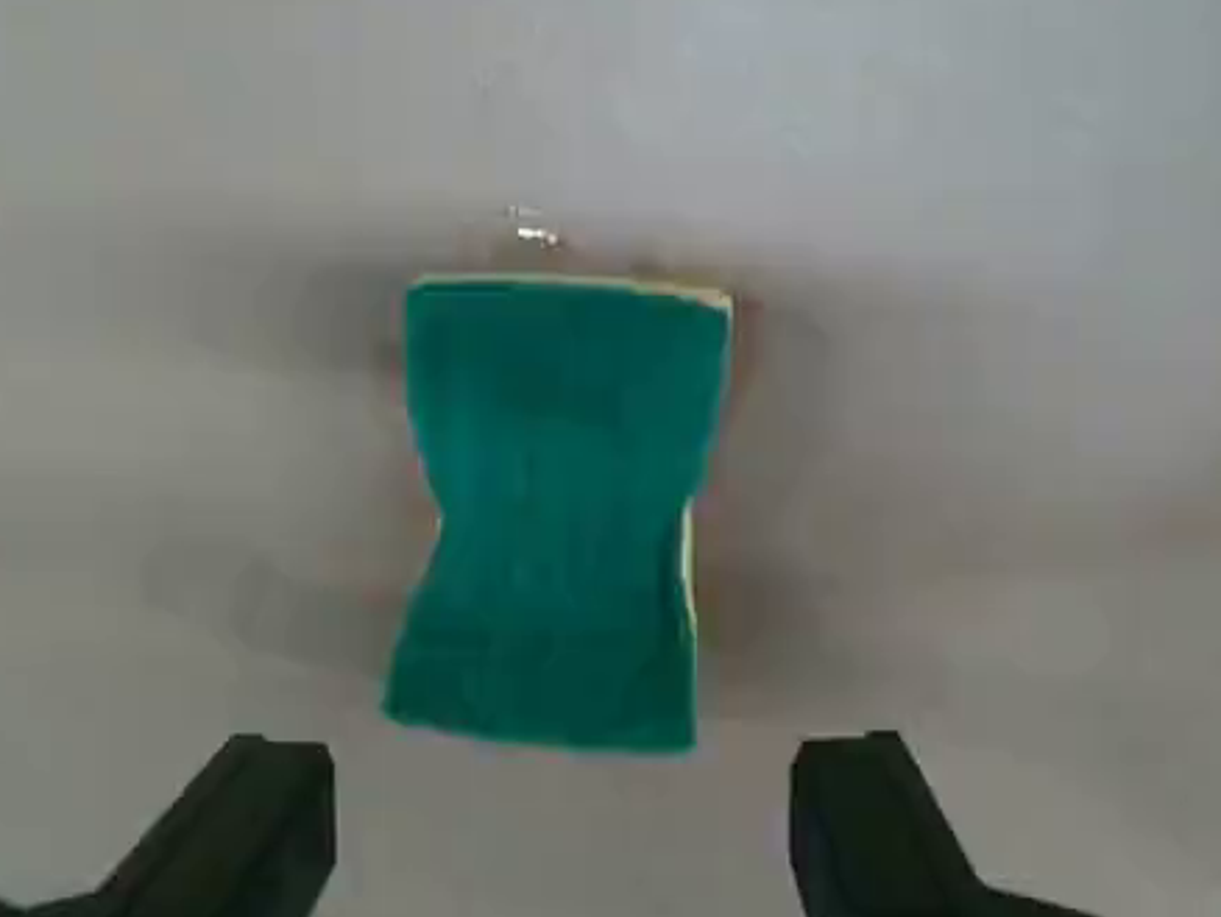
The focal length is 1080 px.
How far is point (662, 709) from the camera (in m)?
0.235
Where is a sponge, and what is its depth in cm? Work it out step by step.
Position in the image: (564, 394)
Opposite edges: (532, 741), (571, 277)
Size in pixels = √((571 − 532)² + (741 − 277)²) = 466 px
Actual size ≈ 10.1 cm
Depth = focal length × actual size / size in pixels = 1080 × 10.1 / 466 = 23.4 cm
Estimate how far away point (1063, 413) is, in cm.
25.2
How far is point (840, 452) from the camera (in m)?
0.256
